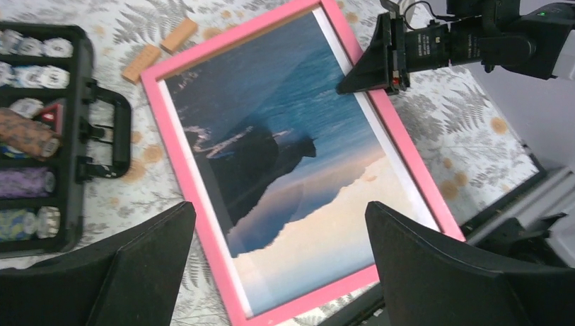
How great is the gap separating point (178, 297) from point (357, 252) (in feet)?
0.86

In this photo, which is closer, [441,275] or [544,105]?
[441,275]

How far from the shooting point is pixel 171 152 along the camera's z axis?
47.5 centimetres

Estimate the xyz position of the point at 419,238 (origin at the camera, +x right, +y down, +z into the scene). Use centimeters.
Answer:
(4.1, 2.4, 9.4)

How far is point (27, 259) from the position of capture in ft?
1.29

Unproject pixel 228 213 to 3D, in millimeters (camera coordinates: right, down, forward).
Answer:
(-90, 77, 460)

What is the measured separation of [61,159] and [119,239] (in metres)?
0.39

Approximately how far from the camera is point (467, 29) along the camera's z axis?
0.38 m

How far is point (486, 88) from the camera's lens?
2.248 ft

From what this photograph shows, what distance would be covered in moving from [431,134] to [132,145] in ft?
1.80

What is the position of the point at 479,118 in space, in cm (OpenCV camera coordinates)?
(41.5, -9.5, 65.2)

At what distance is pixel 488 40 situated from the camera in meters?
0.36

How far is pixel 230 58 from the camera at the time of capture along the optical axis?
1.693 feet

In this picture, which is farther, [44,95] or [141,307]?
[44,95]

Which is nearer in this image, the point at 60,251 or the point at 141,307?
the point at 141,307

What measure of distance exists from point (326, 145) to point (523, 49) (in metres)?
0.26

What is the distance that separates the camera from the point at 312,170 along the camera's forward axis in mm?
468

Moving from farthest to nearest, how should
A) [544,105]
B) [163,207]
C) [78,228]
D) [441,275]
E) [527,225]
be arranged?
[544,105]
[527,225]
[163,207]
[78,228]
[441,275]

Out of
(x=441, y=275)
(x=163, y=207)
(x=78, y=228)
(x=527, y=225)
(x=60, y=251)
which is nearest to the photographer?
(x=441, y=275)

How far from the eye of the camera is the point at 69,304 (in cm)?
6.2

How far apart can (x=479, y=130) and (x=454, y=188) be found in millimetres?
157

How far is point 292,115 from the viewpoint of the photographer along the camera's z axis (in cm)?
48.7

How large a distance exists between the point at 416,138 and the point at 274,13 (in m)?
0.35
